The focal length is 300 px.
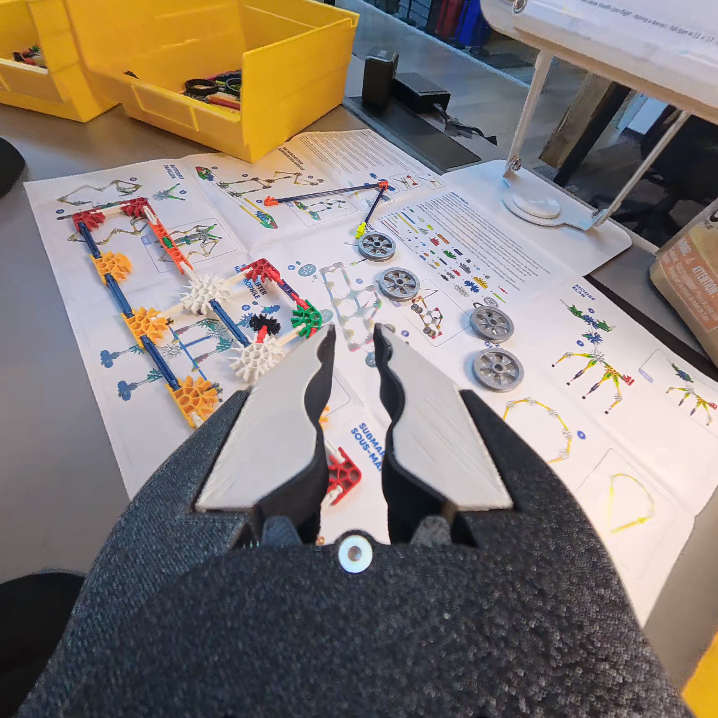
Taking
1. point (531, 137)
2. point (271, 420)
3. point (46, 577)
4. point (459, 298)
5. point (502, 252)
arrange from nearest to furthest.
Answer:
point (271, 420), point (46, 577), point (459, 298), point (502, 252), point (531, 137)

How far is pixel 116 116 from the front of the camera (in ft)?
1.270

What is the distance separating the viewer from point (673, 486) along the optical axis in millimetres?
212

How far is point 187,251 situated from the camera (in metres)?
0.275

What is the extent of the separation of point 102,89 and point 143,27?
94mm

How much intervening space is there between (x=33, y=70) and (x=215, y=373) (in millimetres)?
405

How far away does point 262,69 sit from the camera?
1.020 feet

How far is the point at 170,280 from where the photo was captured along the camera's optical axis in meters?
0.255

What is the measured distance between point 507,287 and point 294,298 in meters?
0.217

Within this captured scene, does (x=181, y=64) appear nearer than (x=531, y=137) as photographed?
Yes

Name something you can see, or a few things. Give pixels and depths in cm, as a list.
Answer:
- green connector [307,316]: 23.8 cm
- printed instruction sheet [485,241]: 34.4 cm

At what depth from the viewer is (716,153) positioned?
1301 mm

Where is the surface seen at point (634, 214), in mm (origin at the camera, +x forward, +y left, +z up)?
(1549, -1416, 745)

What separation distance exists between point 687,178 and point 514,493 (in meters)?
2.019

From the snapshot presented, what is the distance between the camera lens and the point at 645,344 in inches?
11.29

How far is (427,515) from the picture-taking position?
0.068 m

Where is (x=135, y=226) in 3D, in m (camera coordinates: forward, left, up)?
(0.285, 0.212, 0.125)

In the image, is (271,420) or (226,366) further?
(226,366)
